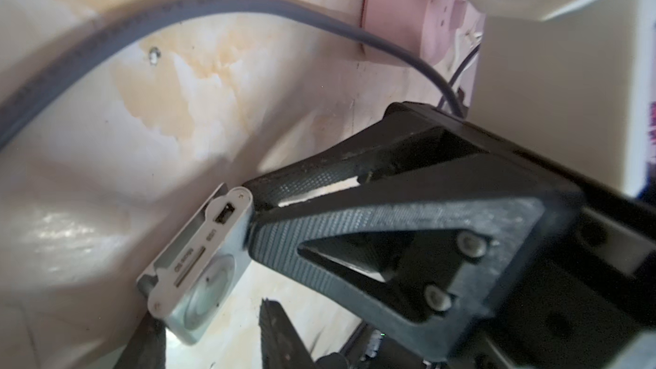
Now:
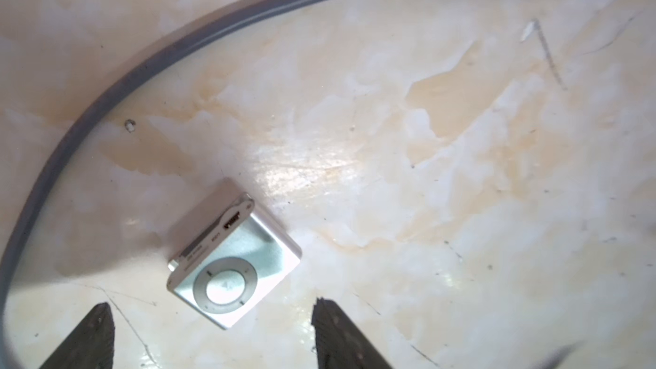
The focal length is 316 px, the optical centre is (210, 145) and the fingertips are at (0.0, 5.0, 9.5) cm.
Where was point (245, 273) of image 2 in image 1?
[228, 271]
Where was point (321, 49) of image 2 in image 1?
[291, 63]
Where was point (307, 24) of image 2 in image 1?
[290, 37]
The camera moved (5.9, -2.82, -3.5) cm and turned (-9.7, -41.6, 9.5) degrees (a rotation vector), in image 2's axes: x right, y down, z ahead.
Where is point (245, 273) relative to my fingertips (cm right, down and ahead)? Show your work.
Same point in image 1: (228, 271)
Lens distortion: small
Without the rotation = (228, 271) rotated by (9.7, 41.6, -9.5) degrees = (541, 219)
Disparity in x = 541 − 245 = 296 px
Pixels from centre = 541 − 210 = 331 px
Depth = (focal length × move right − pixels from centre × move ahead) ÷ disparity = (316 × 5.9 − 331 × (-3.5)) ÷ 296 = (1864.4 − (-1158.5)) ÷ 296 = 3022.9 ÷ 296 = 10.2 cm
Right of the camera ≈ 1.1 cm
Down from the camera ≈ 3.9 cm
From the fingertips = (right, down, depth) − fingertips = (1.1, 3.9, 10.2) − (0.0, 5.0, 9.5) = (1.1, -1.1, 0.7) cm
Would closing now pinch that exact spot? maybe
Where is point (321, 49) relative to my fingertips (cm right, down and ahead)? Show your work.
Same point in image 1: (291, 63)
Lens distortion: small
Without the rotation = (291, 63) rotated by (9.7, 41.6, -9.5) degrees = (667, -141)
Disparity in x = 667 − 321 = 346 px
Pixels from centre = 667 − 210 = 457 px
Depth = (focal length × move right − pixels from centre × move ahead) ÷ disparity = (316 × 5.9 − 457 × (-3.5)) ÷ 346 = (1864.4 − (-1599.5)) ÷ 346 = 3463.9 ÷ 346 = 10.0 cm
Right of the camera ≈ 3.5 cm
Down from the camera ≈ -2.8 cm
From the fingertips = (right, down, depth) − fingertips = (3.5, -2.8, 10.0) − (0.0, 5.0, 9.5) = (3.5, -7.8, 0.5) cm
Would closing now pinch that exact spot? no
